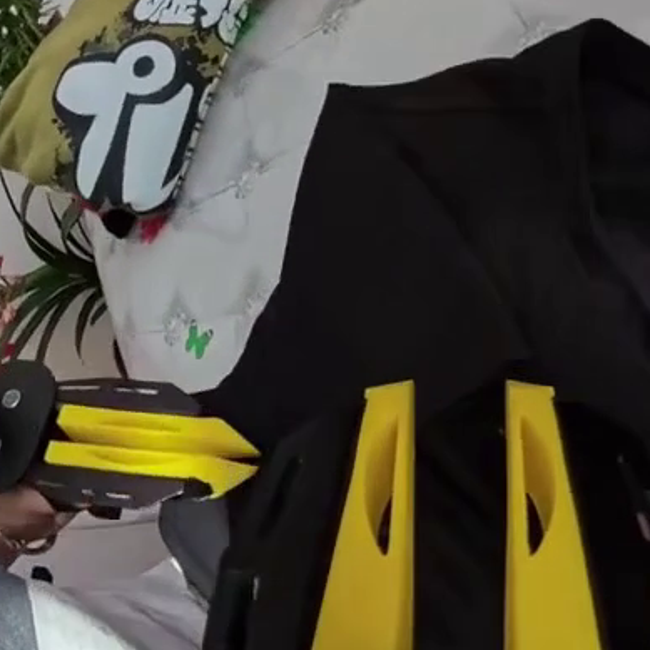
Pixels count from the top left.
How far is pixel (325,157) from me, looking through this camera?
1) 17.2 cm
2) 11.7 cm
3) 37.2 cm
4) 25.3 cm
4) 25.3 cm
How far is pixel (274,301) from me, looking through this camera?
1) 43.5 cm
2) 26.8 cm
2) 26.8 cm
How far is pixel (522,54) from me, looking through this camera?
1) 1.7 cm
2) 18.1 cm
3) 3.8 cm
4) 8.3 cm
2) 18.1 cm
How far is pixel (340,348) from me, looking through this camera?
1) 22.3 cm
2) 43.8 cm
1) 22.3 cm
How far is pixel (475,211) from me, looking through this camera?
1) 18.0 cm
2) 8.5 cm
1) 18.0 cm
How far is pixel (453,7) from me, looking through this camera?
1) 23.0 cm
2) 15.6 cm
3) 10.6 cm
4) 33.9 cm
1) 23.0 cm
